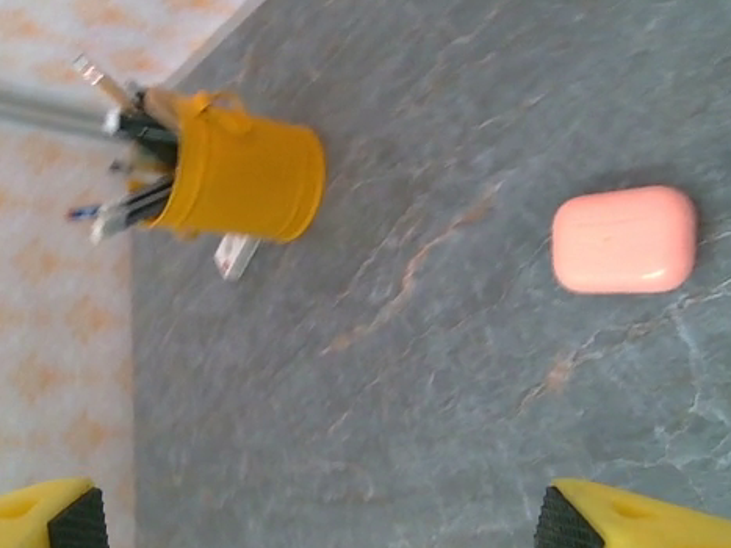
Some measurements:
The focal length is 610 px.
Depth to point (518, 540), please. 31.5 cm
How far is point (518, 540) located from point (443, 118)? 23.8 cm
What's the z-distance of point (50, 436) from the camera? 69.7 cm
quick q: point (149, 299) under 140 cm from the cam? yes
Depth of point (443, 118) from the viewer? 37.2 cm
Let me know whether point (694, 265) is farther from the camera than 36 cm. no
